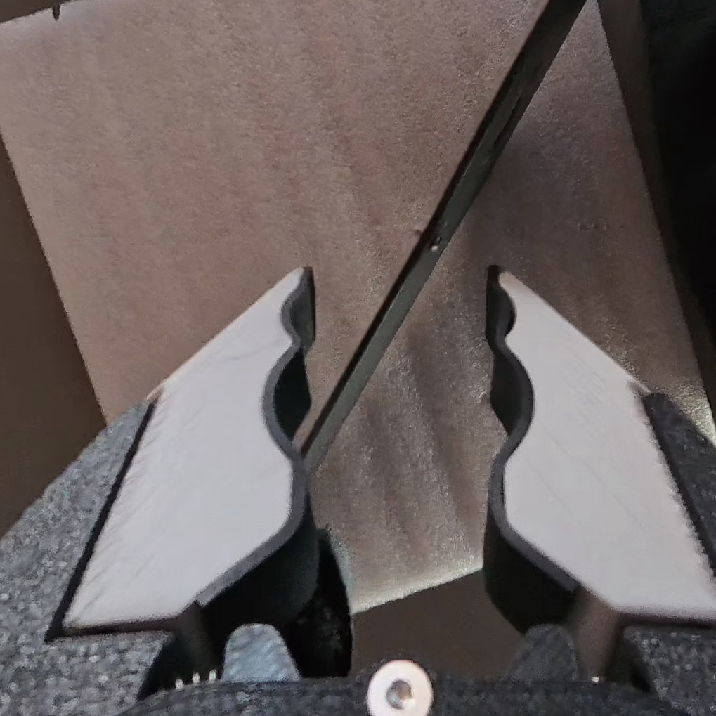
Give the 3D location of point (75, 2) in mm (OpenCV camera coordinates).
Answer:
(-127, -163, 264)

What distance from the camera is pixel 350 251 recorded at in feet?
0.881

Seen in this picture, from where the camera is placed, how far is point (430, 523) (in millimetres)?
282

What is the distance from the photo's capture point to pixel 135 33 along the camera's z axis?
0.865 ft

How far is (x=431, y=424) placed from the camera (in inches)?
10.87

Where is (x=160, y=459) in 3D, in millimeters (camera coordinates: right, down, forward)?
(-27, 14, 84)

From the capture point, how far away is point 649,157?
0.851 feet

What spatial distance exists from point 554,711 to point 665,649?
16mm

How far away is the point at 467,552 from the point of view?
0.282 m

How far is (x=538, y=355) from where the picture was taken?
10.0 centimetres

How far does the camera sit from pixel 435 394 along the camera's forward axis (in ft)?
0.900

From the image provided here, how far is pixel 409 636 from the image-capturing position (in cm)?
29.1

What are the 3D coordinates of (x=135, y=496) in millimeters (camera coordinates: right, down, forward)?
(-29, 18, 79)
